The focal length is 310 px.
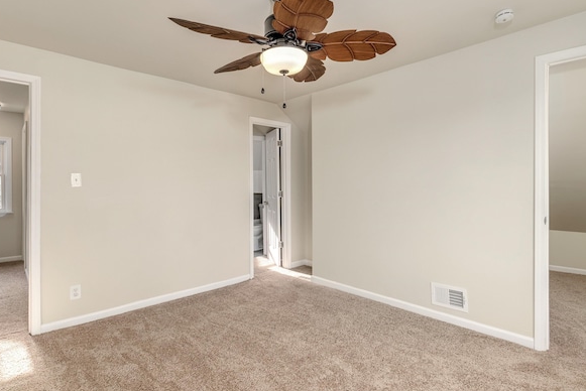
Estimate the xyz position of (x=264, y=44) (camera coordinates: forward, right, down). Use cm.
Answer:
(175, -16, -85)

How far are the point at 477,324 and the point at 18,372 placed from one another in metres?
3.36

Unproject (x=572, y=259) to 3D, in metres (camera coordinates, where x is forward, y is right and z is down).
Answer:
(4.25, 3.83, 0.88)

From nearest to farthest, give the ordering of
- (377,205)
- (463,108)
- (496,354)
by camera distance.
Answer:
(496,354) < (463,108) < (377,205)

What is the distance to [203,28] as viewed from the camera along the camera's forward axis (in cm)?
156

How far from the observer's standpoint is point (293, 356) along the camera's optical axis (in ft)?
7.18

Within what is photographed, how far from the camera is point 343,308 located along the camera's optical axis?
3.02m

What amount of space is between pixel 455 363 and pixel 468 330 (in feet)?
1.92

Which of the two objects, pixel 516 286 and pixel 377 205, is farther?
pixel 377 205

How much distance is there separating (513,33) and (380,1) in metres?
1.19

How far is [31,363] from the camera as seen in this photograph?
82.8 inches

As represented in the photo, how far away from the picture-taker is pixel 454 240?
8.76ft

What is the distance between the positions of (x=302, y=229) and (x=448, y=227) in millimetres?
2323

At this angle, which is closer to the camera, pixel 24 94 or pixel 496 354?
pixel 496 354

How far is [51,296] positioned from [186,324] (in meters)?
1.14

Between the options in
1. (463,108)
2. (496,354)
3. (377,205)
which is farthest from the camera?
(377,205)

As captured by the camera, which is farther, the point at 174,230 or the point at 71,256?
the point at 174,230

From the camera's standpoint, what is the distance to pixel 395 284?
3071 millimetres

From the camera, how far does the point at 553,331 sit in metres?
2.53

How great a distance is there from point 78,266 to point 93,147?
1068 millimetres

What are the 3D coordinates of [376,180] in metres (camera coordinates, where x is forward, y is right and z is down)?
(3.20, 0.87, -0.15)

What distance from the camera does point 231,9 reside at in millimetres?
1937

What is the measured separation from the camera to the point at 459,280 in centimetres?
264
